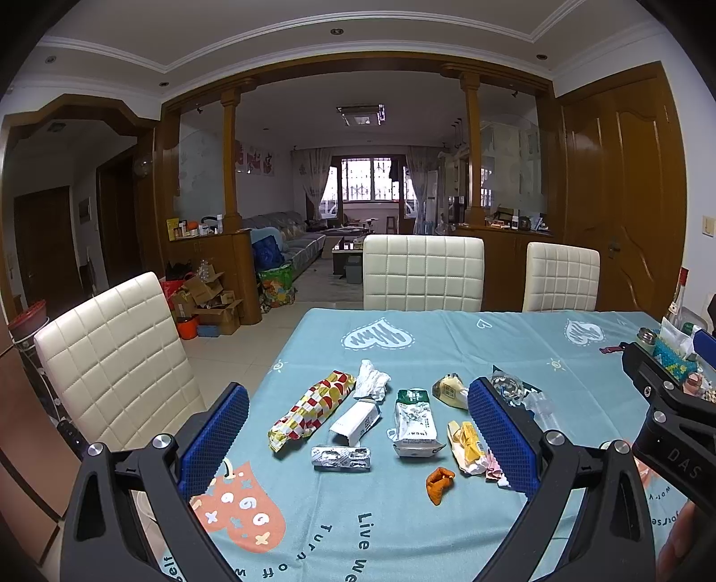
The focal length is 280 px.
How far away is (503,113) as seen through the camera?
2.172 m

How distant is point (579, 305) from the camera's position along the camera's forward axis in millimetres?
849

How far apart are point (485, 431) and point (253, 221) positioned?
4280 millimetres

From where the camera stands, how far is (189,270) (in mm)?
2173

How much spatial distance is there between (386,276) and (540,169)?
7.336 ft

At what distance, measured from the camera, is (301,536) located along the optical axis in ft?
0.709

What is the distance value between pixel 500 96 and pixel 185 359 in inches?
130.73

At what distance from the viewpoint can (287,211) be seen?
5.162m

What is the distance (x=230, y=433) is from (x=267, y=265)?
2.857 m

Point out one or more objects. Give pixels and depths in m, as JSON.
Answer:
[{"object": "bench", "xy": [515, 340], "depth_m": 0.595}]

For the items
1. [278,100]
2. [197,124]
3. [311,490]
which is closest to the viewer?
[311,490]

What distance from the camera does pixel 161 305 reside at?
570mm

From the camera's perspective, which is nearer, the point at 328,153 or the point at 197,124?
the point at 197,124

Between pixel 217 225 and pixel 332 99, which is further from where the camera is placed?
pixel 332 99

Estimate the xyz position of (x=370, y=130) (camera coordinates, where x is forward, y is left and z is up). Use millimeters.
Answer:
(4346, -225, 3189)

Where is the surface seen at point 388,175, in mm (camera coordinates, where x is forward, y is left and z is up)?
(4943, -579, 2508)

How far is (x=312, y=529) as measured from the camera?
226mm

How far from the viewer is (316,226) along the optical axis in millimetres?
5219
